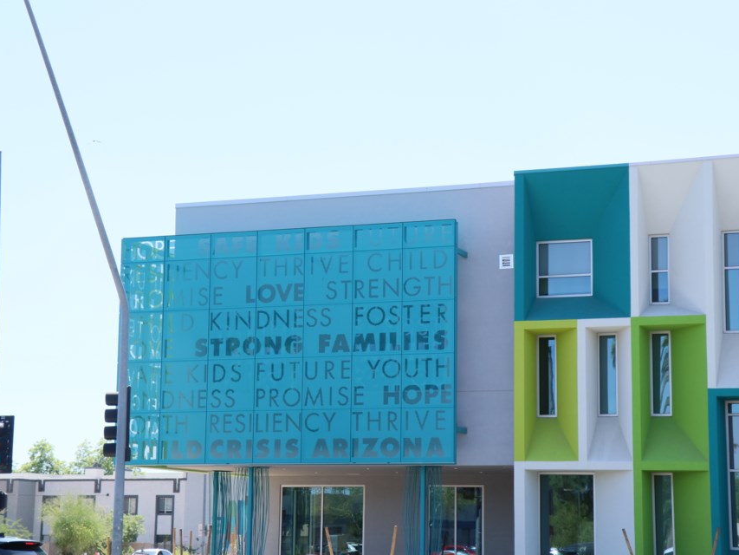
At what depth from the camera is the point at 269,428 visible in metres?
33.3

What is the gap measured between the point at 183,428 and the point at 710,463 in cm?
1467

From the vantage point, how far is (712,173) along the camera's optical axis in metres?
30.5

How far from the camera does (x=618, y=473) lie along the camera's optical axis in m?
30.6

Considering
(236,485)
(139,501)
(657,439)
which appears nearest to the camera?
(657,439)

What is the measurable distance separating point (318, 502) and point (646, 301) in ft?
42.1

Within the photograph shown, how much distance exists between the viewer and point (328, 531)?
3741 centimetres

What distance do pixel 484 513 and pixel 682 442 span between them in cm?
775

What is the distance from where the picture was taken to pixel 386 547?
3591 cm

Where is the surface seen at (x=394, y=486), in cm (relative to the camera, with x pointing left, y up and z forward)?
(-78, -649, 3669)

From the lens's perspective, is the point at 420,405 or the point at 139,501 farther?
the point at 139,501

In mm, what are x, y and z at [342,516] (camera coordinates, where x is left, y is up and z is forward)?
(848, -7538, 37219)

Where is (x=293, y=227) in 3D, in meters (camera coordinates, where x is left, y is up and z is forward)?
(2.29, 1.50, 35.41)

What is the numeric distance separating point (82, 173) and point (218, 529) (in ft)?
56.3

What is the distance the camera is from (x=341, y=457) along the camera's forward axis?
32.5 m

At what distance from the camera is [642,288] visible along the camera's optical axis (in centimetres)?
3117

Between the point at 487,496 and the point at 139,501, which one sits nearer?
the point at 487,496

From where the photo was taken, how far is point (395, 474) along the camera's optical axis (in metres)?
36.7

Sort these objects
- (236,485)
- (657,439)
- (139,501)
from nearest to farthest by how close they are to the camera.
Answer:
(657,439), (236,485), (139,501)

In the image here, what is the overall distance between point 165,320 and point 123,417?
44.3 feet

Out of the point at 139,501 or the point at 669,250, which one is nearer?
the point at 669,250

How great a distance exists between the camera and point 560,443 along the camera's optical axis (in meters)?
31.3

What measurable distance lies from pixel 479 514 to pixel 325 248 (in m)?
9.58
